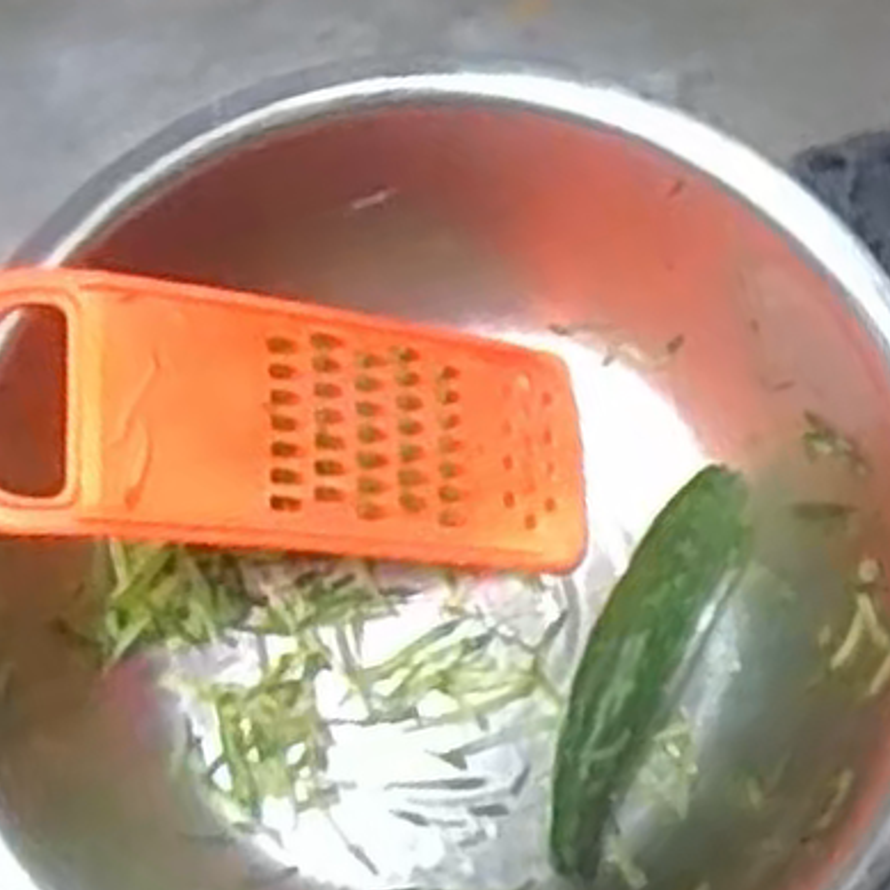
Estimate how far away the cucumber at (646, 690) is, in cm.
58.8
